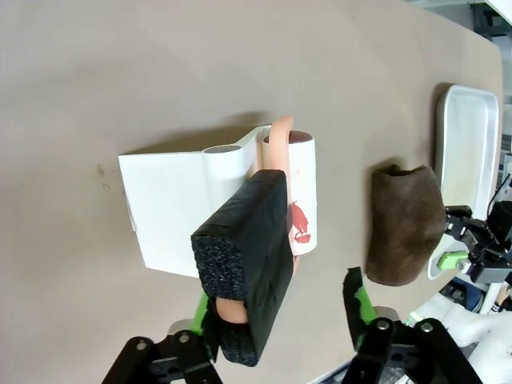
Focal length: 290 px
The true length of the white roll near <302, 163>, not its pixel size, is 4 inches.
